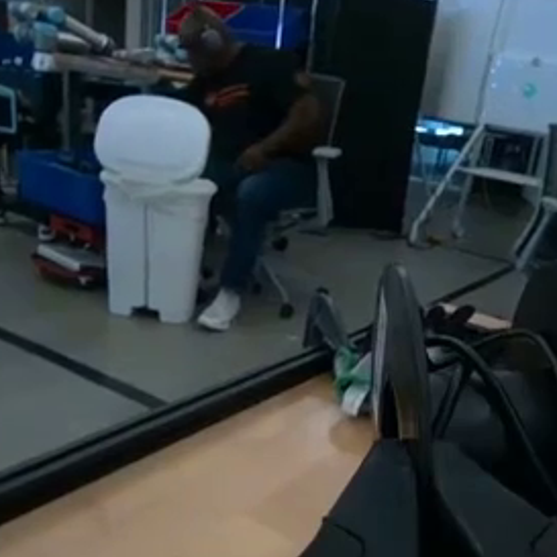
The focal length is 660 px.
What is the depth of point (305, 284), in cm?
342.6
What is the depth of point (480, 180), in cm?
494.8
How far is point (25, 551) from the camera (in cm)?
32.5
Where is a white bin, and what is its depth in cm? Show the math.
Position in the image: (154, 211)
Endpoints: (146, 307), (158, 187)
Span in the image = √((158 − 146)² + (307 − 187)²) = 121 px
Real span ≈ 52.6 cm
Distance = focal length × real span ÷ span in the image = 660 × 52.6 ÷ 121 = 286.9 cm
